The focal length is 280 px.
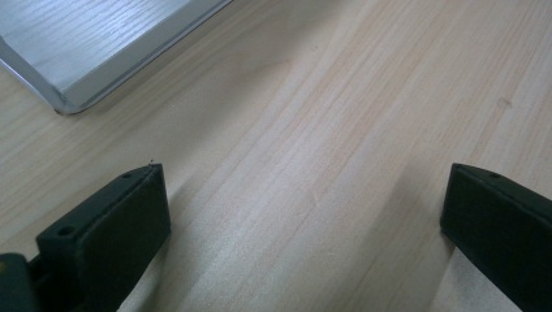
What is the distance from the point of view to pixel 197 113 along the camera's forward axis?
124 mm

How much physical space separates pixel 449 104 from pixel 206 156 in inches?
4.37

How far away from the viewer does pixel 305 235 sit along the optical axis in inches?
4.01

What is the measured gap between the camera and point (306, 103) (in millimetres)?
128

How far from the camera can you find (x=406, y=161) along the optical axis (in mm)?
115

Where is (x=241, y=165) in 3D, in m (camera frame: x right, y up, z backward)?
(-0.014, -0.004, -0.113)

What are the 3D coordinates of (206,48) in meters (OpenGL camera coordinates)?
(-0.035, 0.054, -0.140)

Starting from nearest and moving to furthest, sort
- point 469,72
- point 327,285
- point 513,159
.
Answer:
point 327,285, point 513,159, point 469,72

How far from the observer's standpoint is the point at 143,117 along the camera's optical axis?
0.403 ft

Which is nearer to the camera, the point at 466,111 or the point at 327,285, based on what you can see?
the point at 327,285

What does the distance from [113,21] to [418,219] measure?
157 mm

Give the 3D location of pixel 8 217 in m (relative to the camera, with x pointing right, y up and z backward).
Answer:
(-0.096, -0.022, -0.101)

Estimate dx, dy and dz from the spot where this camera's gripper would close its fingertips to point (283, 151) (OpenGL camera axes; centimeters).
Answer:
(-0.7, 0.9, -0.4)

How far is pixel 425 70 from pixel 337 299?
112mm

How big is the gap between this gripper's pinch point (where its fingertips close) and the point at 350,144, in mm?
26

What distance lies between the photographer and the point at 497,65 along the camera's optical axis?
138mm

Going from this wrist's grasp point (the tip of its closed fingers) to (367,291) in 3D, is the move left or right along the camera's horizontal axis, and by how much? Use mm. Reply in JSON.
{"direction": "right", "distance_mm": 21}

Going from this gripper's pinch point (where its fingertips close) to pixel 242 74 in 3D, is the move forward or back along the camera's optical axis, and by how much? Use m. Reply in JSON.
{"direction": "forward", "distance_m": 0.021}

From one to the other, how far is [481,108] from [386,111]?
44 millimetres

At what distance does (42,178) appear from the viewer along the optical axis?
4.22 inches

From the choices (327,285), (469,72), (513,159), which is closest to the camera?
(327,285)

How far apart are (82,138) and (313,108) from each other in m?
0.10

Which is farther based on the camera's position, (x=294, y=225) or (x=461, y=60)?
(x=461, y=60)

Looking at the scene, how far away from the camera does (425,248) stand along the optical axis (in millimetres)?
99

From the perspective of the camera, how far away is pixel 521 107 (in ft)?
0.42

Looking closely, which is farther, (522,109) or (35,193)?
(522,109)

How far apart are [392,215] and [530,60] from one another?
114 mm
